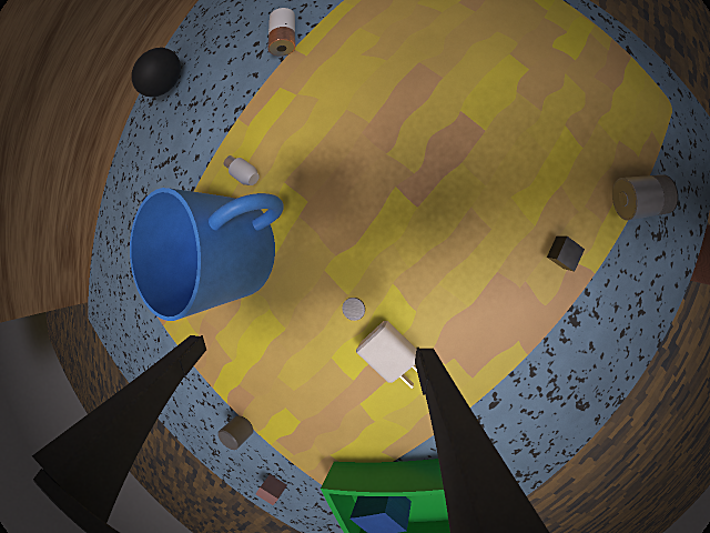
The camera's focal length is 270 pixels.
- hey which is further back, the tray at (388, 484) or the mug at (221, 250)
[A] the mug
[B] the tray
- [B]
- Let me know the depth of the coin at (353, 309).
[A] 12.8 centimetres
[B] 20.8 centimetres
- [B]
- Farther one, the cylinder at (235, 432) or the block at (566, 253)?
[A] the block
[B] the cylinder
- [B]
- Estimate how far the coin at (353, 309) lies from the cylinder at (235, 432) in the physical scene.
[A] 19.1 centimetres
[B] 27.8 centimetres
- [A]
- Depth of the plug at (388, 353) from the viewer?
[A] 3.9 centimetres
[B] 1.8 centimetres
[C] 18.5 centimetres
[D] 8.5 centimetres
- [C]
